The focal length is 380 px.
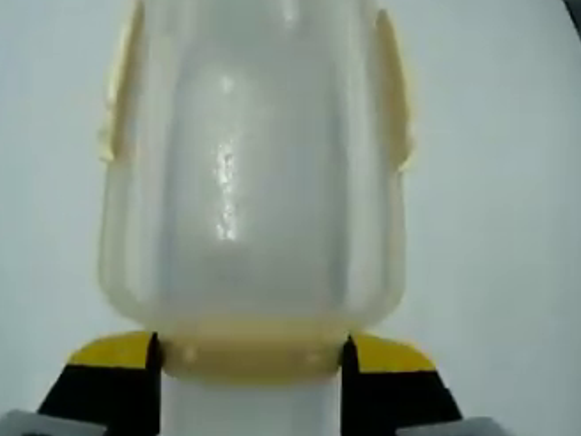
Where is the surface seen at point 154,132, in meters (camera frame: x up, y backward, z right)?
(0.043, -0.180, -0.070)

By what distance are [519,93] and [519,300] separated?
0.534 ft

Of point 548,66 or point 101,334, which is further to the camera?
point 548,66

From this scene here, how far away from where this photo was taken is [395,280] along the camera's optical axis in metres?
0.221

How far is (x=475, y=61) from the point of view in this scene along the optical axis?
0.843 ft

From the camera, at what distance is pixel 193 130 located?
0.182 m

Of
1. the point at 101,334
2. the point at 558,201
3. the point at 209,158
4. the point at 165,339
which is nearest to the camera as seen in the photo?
the point at 165,339

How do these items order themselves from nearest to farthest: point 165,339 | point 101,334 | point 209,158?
point 165,339 < point 209,158 < point 101,334

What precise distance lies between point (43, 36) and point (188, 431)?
0.335m

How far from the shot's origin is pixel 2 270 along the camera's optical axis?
0.695 feet

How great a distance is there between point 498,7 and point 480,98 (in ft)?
0.378

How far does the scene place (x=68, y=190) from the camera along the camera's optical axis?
225 millimetres

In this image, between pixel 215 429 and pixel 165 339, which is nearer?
pixel 165 339

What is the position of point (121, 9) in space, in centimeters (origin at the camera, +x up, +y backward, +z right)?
(17.1, -25.4, -14.1)

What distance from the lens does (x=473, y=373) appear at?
21.5cm

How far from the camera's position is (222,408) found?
0.206m

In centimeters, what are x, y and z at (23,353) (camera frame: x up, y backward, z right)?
(-10.5, -20.3, -18.2)

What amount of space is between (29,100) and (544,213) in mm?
413

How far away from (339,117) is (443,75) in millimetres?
127

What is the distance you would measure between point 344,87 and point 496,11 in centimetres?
22.0

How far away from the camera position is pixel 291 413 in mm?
207

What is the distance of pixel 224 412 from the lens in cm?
20.5

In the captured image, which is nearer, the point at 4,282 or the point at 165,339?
the point at 165,339
